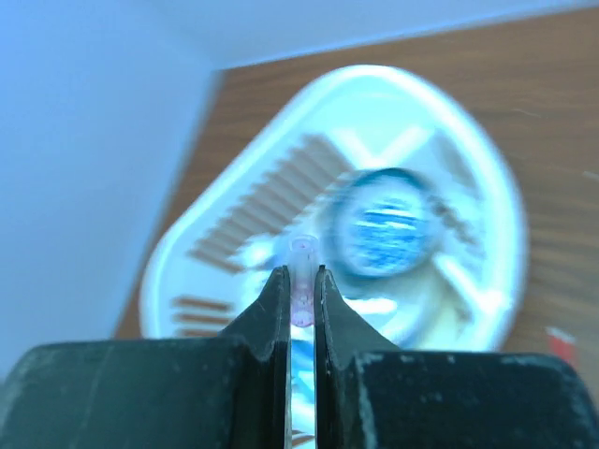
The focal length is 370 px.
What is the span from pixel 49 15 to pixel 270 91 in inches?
15.83

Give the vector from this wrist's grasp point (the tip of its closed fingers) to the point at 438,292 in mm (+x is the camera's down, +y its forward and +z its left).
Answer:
(42, 206, -129)

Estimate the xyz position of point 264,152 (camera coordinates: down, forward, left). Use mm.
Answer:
(-92, 434, 50)

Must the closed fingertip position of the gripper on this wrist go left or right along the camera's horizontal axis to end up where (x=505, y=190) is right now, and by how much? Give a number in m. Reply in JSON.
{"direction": "right", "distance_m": 0.143}

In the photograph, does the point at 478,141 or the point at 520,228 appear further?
the point at 520,228

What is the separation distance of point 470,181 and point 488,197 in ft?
0.384

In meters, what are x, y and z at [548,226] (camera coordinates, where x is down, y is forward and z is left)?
(-0.003, 0.378, -0.251)

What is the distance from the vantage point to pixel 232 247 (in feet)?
1.719

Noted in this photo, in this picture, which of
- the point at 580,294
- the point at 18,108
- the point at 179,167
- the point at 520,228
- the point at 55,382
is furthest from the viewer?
the point at 179,167

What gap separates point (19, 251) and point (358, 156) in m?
0.639

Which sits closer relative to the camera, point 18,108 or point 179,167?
point 18,108

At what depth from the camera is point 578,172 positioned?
0.377 meters

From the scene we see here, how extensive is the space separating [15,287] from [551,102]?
0.883 metres

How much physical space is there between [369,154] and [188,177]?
50.8cm

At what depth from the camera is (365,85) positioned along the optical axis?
0.388m

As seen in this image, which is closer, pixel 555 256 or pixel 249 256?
pixel 555 256

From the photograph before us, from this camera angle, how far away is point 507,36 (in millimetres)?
475

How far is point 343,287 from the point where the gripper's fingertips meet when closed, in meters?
0.272

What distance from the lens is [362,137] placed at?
43.7 cm

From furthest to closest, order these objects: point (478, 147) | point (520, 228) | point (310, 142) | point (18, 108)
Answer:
point (18, 108) > point (310, 142) > point (520, 228) > point (478, 147)

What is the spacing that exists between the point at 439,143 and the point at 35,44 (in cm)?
69.5

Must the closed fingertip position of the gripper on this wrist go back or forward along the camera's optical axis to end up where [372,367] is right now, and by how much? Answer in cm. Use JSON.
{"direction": "back", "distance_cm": 11.6}

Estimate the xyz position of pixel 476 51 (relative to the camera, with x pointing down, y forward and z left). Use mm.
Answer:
(-241, 493, -230)

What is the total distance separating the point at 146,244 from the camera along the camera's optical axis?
2.688 ft

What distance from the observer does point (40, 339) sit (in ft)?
2.313

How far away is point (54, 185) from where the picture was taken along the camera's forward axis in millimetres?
684

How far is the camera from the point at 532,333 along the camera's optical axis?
0.357 metres
